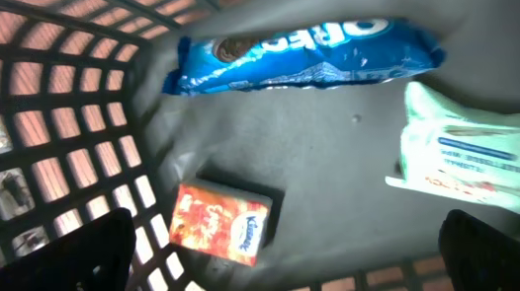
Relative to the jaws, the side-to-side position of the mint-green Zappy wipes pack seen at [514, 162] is 15.1 centimeters right.
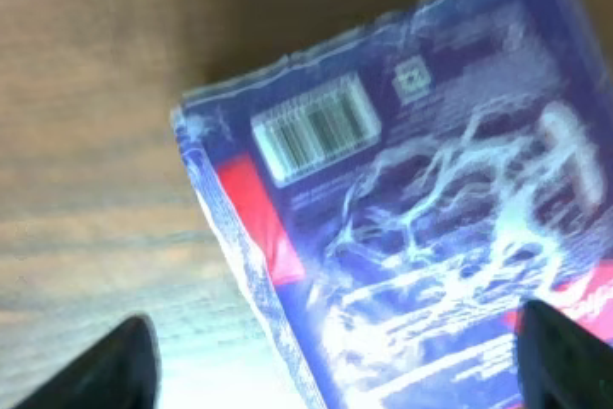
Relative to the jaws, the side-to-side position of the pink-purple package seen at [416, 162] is 2.6 centimeters right.
